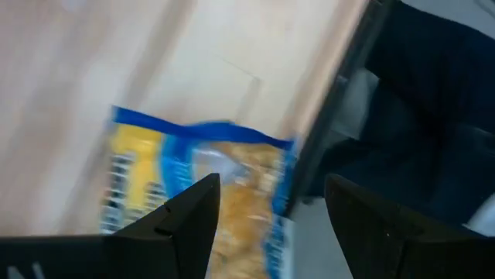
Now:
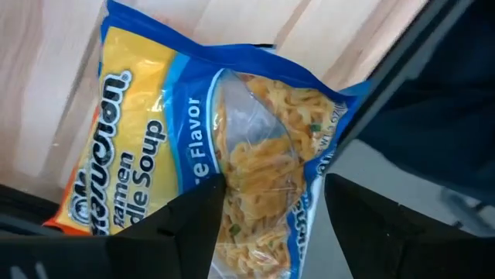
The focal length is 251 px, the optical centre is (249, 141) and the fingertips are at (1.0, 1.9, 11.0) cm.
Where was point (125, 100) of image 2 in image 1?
[129, 171]
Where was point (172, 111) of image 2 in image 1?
[165, 174]
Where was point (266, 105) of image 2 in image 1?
[232, 157]
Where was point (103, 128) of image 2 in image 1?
[116, 195]
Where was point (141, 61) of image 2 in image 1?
[139, 143]
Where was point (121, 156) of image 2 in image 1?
[131, 212]
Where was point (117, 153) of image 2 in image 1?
[127, 211]
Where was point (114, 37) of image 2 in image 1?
[119, 130]
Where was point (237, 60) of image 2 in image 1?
[208, 133]
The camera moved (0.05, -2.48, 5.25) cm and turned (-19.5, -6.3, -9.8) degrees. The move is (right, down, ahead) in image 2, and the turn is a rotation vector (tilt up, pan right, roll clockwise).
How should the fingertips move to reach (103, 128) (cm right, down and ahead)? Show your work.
Same point in image 1: (116, 195)
Lens distortion: small
Corrected for the turn = (116, 195) rotated by (19.5, 6.3, 9.8) degrees = (150, 88)
Disparity in x = 150 − 103 = 47 px
Pixels from centre = 150 − 249 = -99 px
Depth = (focal length × move right − pixels from centre × move ahead) ÷ disparity = (251 × 0.05 − (-99) × 5.25) ÷ 47 = (12.55 − (-519.75)) ÷ 47 = 532.3 ÷ 47 = 11.3 cm
Right of the camera = (x − centre x) × depth ÷ focal length = (103 − 249) × 11.3 ÷ 251 = -6.6 cm
Down from the camera = (y − centre y) × depth ÷ focal length = (128 − 141) × 11.3 ÷ 251 = -0.6 cm
From the fingertips = (right, down, depth) − fingertips = (-6.6, -0.6, 11.3) − (1.0, 1.9, 11.0) = (-7.6, -2.5, 0.3) cm
Is that point where the fingertips would close? no
